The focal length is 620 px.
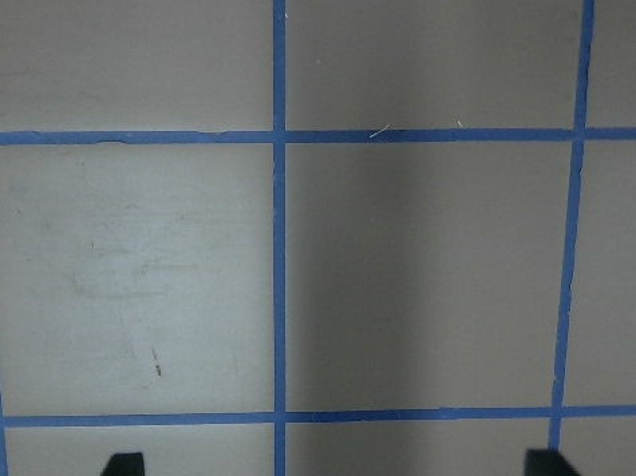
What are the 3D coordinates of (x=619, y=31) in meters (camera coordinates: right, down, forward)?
(0.236, -0.162, 0.499)

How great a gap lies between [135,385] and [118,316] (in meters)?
0.06

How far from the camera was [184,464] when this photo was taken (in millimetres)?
533

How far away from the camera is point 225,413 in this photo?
52.8cm

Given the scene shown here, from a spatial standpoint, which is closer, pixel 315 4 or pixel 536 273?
pixel 315 4

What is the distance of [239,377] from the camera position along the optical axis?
20.60 inches

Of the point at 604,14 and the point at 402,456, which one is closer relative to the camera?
the point at 604,14

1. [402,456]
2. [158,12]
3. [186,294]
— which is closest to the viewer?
[158,12]

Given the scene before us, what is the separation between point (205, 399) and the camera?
52.4cm

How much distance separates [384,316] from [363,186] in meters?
0.11

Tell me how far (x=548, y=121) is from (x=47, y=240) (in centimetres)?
41.4

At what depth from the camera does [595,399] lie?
0.55 metres

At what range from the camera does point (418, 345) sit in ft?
1.74

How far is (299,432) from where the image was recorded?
536 mm

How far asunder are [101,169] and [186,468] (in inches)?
10.53

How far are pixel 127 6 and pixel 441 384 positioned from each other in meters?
0.40

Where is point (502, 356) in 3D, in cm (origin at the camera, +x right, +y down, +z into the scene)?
(15.7, 10.1, 53.8)

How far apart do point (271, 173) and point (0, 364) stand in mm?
278

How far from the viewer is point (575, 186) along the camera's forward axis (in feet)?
1.70

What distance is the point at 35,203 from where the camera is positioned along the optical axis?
48.5cm

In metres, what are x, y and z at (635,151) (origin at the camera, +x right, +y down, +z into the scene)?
(0.257, -0.070, 0.516)

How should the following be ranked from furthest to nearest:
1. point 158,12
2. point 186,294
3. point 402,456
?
point 402,456
point 186,294
point 158,12

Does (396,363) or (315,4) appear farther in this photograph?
(396,363)
